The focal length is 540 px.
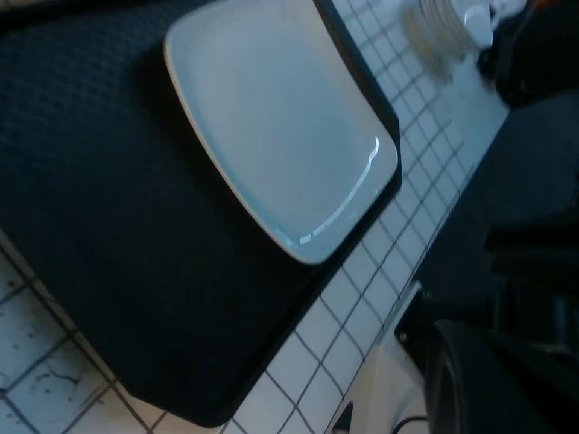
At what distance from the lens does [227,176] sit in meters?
0.419

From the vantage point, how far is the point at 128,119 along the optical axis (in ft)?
1.264

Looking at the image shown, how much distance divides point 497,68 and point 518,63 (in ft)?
0.105

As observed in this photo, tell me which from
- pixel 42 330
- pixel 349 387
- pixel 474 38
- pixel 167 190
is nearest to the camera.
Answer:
pixel 42 330

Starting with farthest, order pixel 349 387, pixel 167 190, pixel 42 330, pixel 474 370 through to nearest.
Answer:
1. pixel 349 387
2. pixel 167 190
3. pixel 42 330
4. pixel 474 370

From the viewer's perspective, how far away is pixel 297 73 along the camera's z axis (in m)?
0.544

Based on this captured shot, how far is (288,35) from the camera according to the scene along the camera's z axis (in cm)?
55.2

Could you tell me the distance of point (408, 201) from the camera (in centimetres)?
63.2

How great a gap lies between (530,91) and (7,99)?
84.2cm

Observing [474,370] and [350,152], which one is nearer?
[474,370]

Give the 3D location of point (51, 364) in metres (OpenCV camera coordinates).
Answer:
(-0.134, 0.084, 0.303)

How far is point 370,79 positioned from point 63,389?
440 mm

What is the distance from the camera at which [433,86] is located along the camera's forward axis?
2.514ft

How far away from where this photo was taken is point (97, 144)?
36.2 centimetres

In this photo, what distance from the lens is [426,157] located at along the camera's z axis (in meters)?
0.694

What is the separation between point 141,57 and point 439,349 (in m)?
0.367

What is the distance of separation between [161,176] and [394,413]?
1.041 feet

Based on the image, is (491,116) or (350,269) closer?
(350,269)

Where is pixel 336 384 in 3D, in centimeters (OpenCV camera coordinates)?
(3.9, 14.1, 45.9)

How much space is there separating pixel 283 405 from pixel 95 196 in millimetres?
208

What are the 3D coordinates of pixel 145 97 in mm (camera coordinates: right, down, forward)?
(-107, -88, 402)

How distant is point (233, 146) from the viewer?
1.480 ft

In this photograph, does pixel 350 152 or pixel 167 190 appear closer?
pixel 167 190
